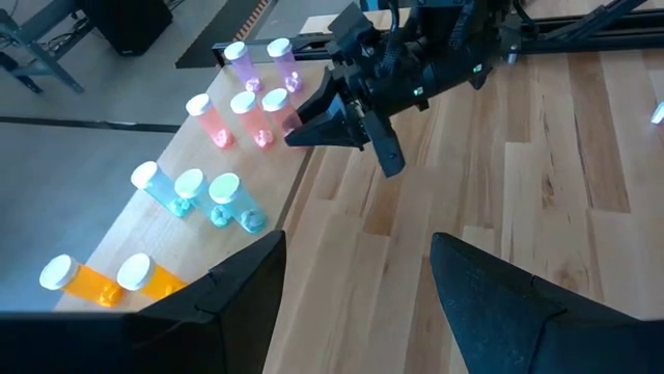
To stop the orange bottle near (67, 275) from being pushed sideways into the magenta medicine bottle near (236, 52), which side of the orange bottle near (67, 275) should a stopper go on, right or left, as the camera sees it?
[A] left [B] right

B

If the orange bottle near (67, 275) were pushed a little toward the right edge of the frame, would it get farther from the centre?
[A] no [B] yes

A

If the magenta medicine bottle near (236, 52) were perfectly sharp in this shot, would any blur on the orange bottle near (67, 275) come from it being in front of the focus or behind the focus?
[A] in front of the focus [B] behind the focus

A

